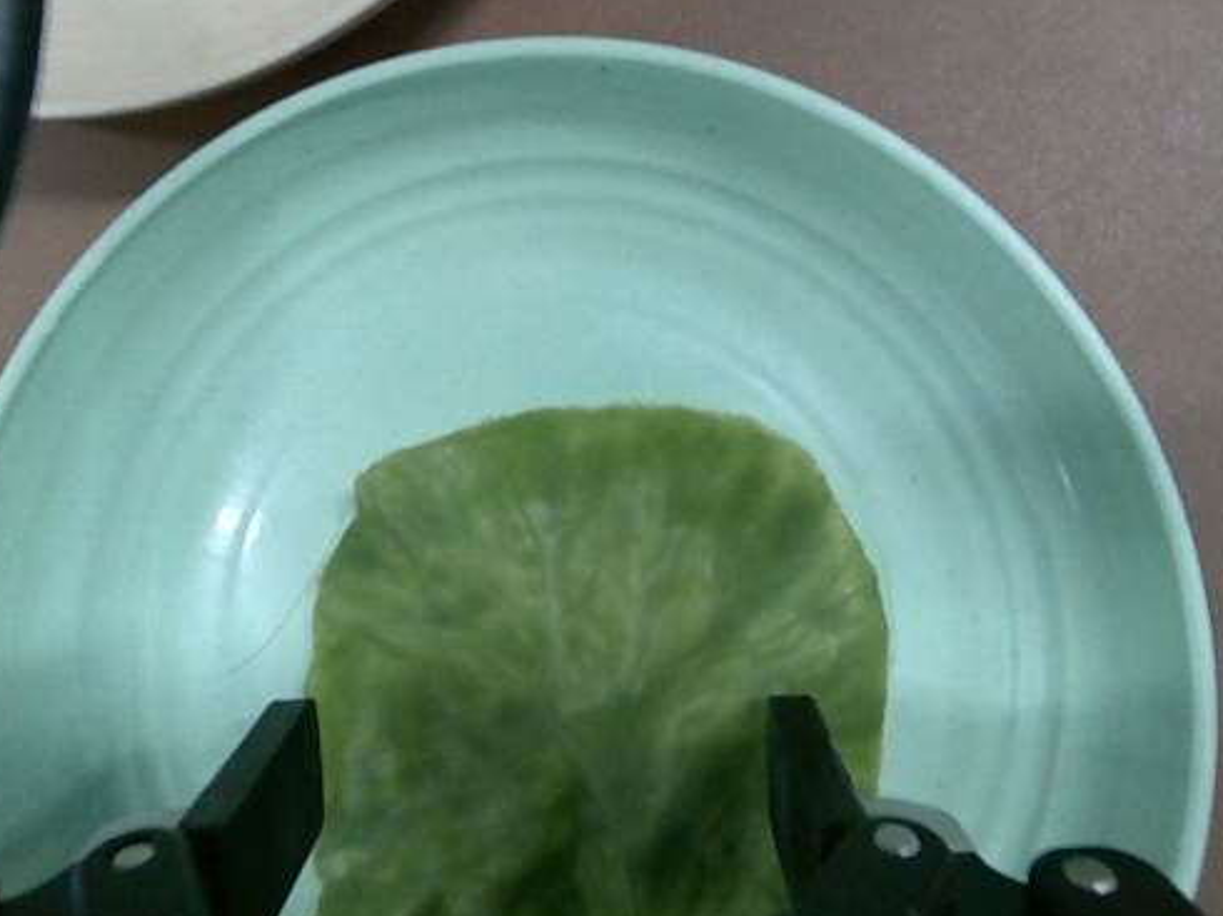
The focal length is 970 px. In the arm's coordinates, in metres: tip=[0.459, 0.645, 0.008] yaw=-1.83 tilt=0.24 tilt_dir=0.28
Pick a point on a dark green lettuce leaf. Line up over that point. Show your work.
Dark green lettuce leaf: pixel (590, 620)
Spot straight below the gripper: (544, 724)
Error right in the image ≈ 0.009 m
Error up in the image ≈ 0.019 m
Image right, in the arm's axes = (cos(yaw), sin(yaw)) = (cos(-1.83), sin(-1.83)) = (-0.256, -0.967)
Image up, in the arm's axes = (-sin(yaw), cos(yaw)) = (0.967, -0.256)
Move = error right × image right + error up × image up = 0.009 × (-0.256, -0.967) + 0.019 × (0.967, -0.256) = (0.016, -0.014) m
New position = tip + move = (0.459, 0.645) + (0.016, -0.014) = (0.475, 0.631) m
Length of the move = √(0.016² + (-0.014)²) = 0.021 m
Lined up before the move (within 0.02 m)? 0.021 ≥ 0.02, so no
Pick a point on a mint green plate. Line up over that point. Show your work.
Mint green plate: pixel (552, 220)
Spot straight below the gripper: (544, 724)
Error right in the image ≈ 0.003 m
Error up in the image ≈ 0.086 m
Image right, in the arm's axes = (cos(yaw), sin(yaw)) = (cos(-1.83), sin(-1.83)) = (-0.256, -0.967)
Image up, in the arm's axes = (-sin(yaw), cos(yaw)) = (0.967, -0.256)
Move = error right × image right + error up × image up = 0.003 × (-0.256, -0.967) + 0.086 × (0.967, -0.256) = (0.082, -0.025) m
New position = tip + move = (0.459, 0.645) + (0.082, -0.025) = (0.541, 0.620) m
Length of the move = √(0.082² + (-0.025)²) = 0.086 m
Lined up before the move (within 0.02 m)? 0.086 ≥ 0.02, so no
